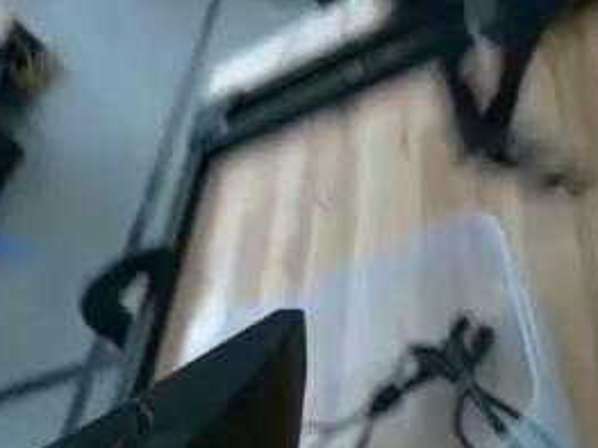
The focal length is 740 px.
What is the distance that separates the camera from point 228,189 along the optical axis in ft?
2.404

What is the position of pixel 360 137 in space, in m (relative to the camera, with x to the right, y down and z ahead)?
(0.056, -0.077, 0.655)

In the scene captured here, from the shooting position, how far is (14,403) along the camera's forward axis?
247.7 centimetres

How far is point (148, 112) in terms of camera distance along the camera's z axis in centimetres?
329.2

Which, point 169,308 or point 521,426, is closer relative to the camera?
point 521,426

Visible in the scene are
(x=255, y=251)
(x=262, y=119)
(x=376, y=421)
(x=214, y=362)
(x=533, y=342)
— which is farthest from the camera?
(x=262, y=119)

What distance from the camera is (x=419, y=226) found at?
53.9 cm

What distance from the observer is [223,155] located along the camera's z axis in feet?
2.553

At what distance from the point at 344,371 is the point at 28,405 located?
7.073 ft

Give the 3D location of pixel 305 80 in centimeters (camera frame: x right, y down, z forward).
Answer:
(0.9, -14.4, 75.2)

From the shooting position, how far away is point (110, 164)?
3.189 metres

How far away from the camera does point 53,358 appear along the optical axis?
8.215 feet

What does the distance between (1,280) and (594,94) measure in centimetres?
295.9

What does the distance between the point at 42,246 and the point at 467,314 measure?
2852 mm

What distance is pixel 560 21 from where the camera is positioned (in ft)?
1.918

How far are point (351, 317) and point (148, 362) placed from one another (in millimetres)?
194

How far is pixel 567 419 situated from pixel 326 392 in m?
0.172

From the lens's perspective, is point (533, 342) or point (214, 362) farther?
point (533, 342)

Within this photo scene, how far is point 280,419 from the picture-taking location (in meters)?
0.093

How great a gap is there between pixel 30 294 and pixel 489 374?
2.696 metres

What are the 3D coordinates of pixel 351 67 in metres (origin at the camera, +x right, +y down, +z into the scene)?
(0.053, -0.152, 0.719)

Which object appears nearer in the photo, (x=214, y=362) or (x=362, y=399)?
(x=214, y=362)

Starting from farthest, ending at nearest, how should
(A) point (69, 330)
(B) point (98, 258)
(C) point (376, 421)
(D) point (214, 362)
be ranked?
(B) point (98, 258), (A) point (69, 330), (C) point (376, 421), (D) point (214, 362)
